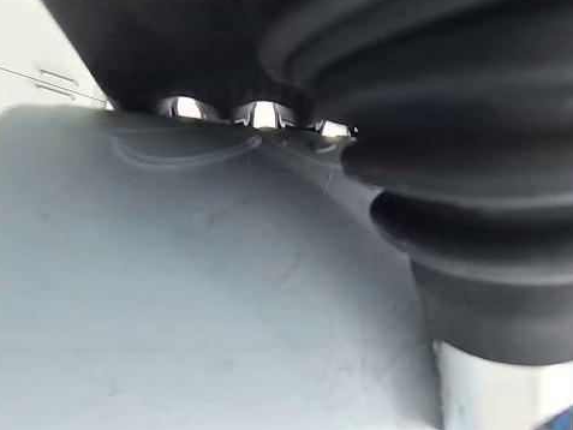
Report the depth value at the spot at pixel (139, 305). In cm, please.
7.4 centimeters
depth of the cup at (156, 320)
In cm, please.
7.4 centimeters
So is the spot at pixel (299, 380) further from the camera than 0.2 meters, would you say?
no
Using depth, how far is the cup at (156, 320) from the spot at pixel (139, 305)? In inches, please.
0.2 inches
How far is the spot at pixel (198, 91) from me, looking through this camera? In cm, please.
8.8 centimeters
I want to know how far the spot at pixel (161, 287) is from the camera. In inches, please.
3.0 inches
